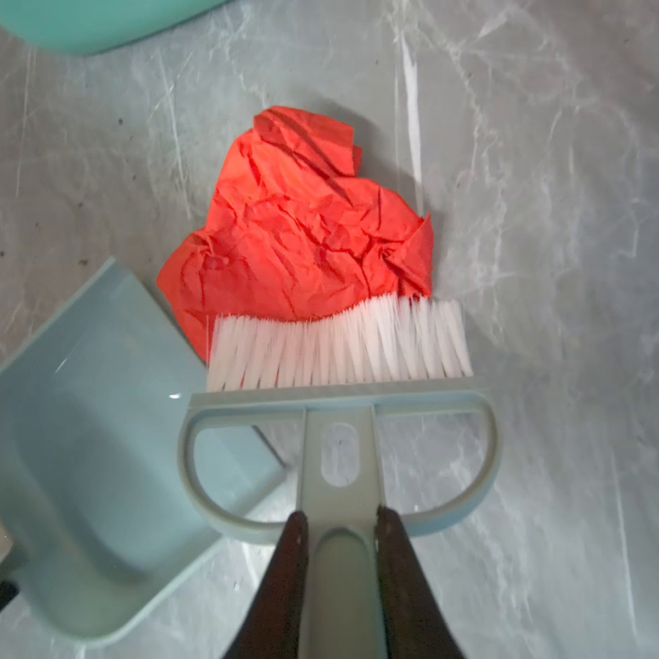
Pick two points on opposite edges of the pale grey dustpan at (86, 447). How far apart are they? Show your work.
Real span ≈ 12.9 cm
Opposite edges: (5, 366), (199, 560)
Apparent span = √((199 - 5)² + (560 - 366)²) = 274 px
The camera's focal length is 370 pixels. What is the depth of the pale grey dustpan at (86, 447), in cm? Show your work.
Depth = focal length × real span / apparent span = 370 × 12.9 / 274 = 17.4 cm
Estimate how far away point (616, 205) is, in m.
0.150
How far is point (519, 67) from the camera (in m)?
0.161
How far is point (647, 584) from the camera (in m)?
0.141
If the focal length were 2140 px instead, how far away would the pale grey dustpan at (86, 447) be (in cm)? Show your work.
Depth = focal length × real span / apparent span = 2140 × 12.9 / 274 = 100.8 cm
